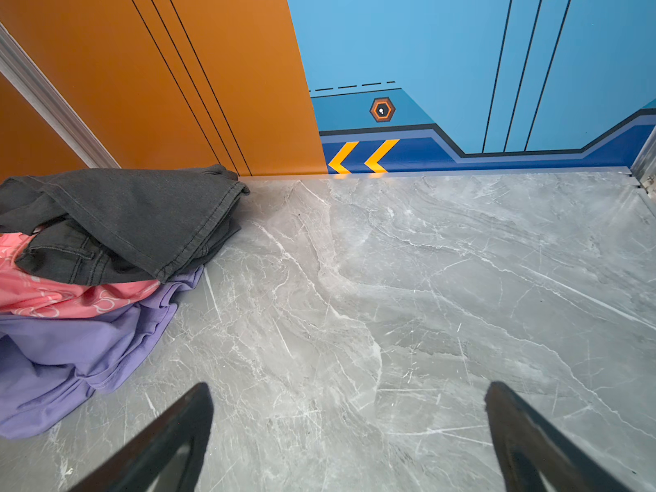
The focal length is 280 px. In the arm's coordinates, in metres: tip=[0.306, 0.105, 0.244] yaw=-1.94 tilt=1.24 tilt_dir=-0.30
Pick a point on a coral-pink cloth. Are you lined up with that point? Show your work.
Coral-pink cloth: pixel (91, 303)
Spot straight below the gripper: (391, 477)
Error right in the picture ≈ -0.352 m
Error up in the picture ≈ 0.158 m
Picture right, in the arm's axes = (cos(yaw), sin(yaw)) = (cos(-1.94), sin(-1.94)) = (-0.361, -0.933)
Picture up, in the arm's axes = (-sin(yaw), cos(yaw)) = (0.933, -0.361)
Move = error right × picture right + error up × picture up = -0.352 × (-0.361, -0.933) + 0.158 × (0.933, -0.361) = (0.274, 0.271) m
Target = tip + move = (0.306, 0.105) + (0.274, 0.271) = (0.580, 0.376) m
Length of the move = √(0.274² + 0.271²) = 0.385 m
Lined up (within 0.02 m)? 0.385 ≥ 0.02, so no
